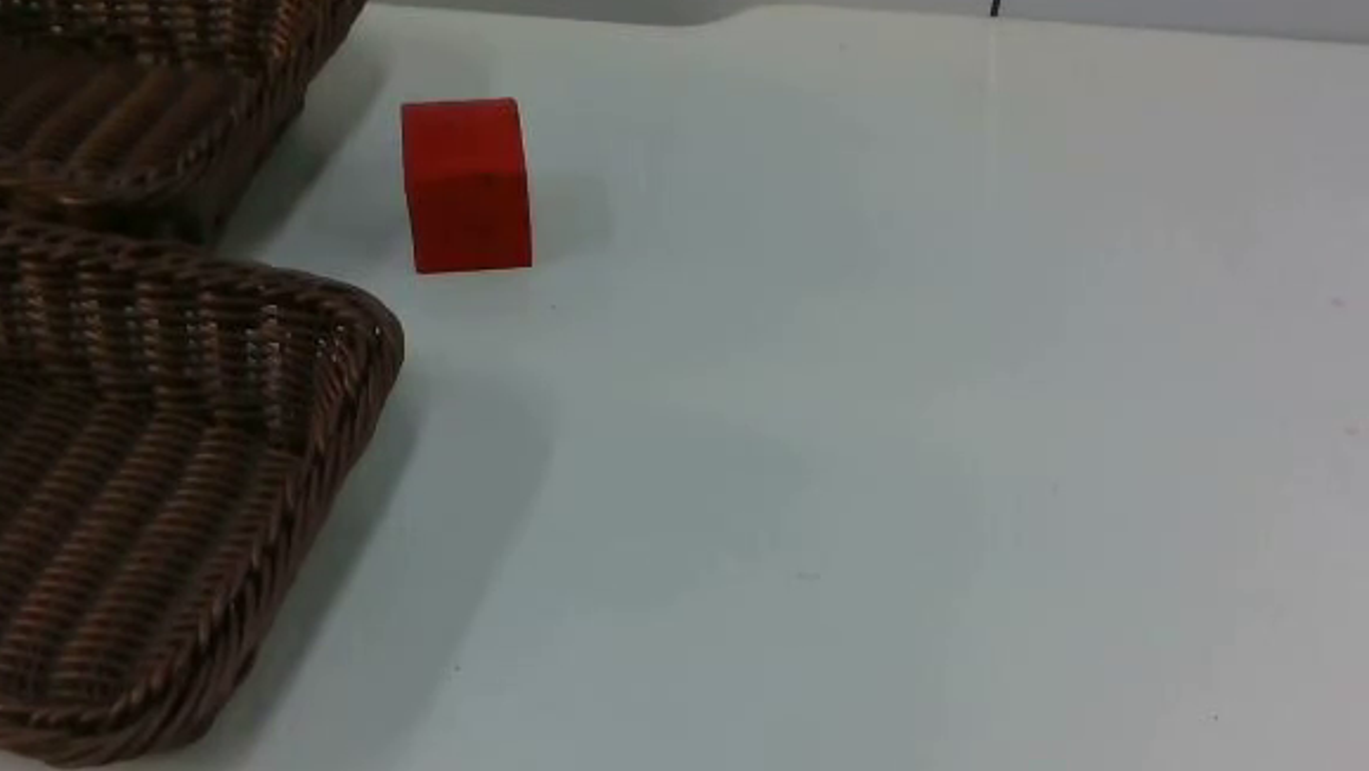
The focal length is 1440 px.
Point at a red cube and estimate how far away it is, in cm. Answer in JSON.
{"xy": [462, 147], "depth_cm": 57.1}
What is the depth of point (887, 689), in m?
0.46
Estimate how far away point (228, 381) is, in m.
0.52
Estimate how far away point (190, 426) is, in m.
0.52
